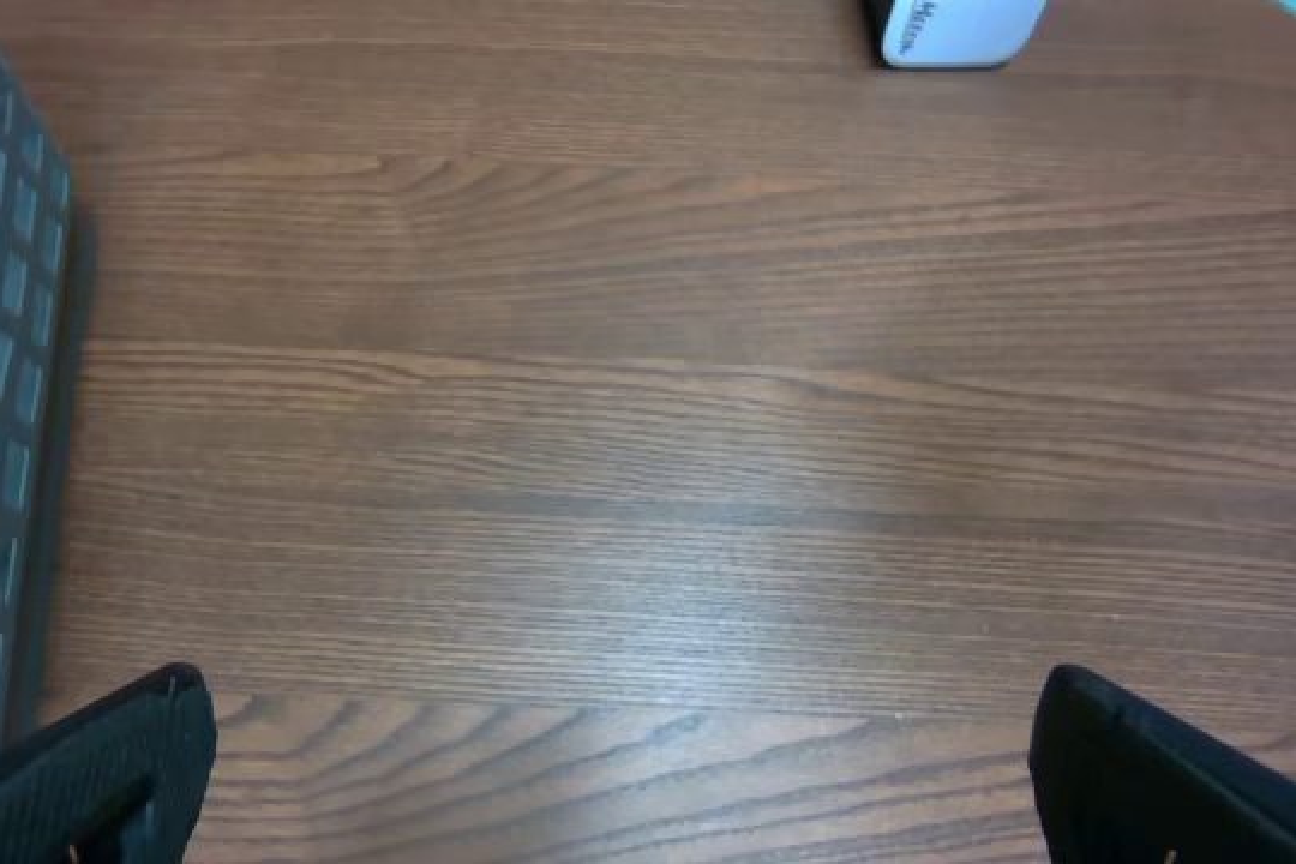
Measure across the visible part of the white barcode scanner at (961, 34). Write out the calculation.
True size ≈ 9.0 cm
Endpoints: (879, 34), (1030, 34)
Apparent size = 1030 − 879 = 151 px
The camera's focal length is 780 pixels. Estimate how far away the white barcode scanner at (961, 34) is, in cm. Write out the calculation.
Distance from the camera = focal length × true size ÷ apparent size = 780 × 9.0 ÷ 151 = 46.5 cm
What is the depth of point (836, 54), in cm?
47.6
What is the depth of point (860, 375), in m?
0.387
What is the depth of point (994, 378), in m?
0.389
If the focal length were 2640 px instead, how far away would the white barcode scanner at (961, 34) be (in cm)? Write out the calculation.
Distance from the camera = focal length × true size ÷ apparent size = 2640 × 9.0 ÷ 151 = 157.4 cm
